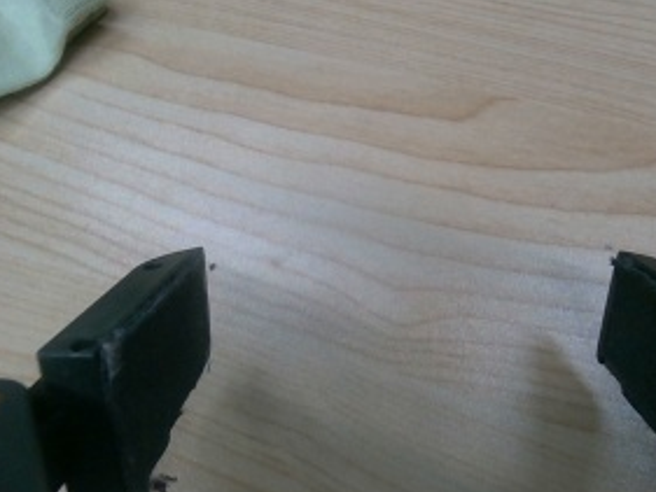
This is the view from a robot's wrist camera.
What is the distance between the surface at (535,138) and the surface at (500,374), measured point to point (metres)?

0.070 metres

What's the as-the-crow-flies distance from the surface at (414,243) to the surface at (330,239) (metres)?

0.021 metres

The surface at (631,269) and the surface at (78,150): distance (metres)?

0.141 metres

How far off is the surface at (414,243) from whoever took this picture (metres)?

0.126 metres

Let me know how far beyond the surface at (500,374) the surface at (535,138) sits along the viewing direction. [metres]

0.032 metres

